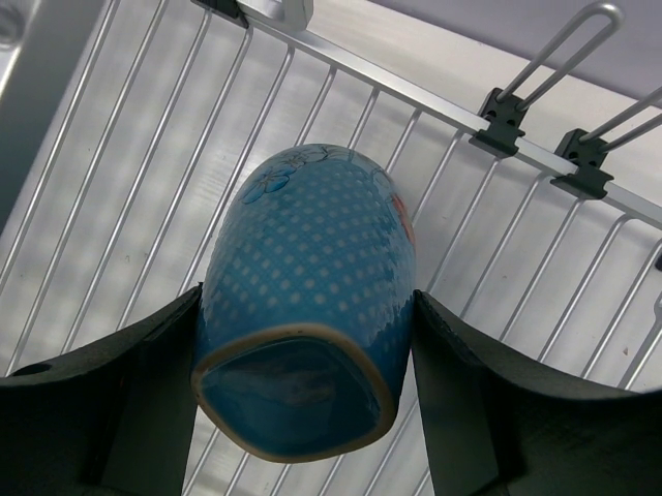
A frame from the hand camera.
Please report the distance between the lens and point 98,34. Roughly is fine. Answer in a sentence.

In this image, the depth of point 98,34 is roughly 25 centimeters.

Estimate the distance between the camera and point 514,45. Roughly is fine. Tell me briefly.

The camera sees point 514,45 at a depth of 24 centimeters.

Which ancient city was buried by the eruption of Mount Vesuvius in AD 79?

Pompeii was buried by that eruption, along with nearby towns such as Herculaneum.

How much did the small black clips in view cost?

I can't tell from a photo.

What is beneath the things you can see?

A metal wire rack

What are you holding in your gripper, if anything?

I'm holding a blue cup with a pattern of pale dots.

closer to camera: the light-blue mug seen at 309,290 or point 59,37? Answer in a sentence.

Between the light-blue mug seen at 309,290 and point 59,37, the lens is nearest to the light-blue mug seen at 309,290.

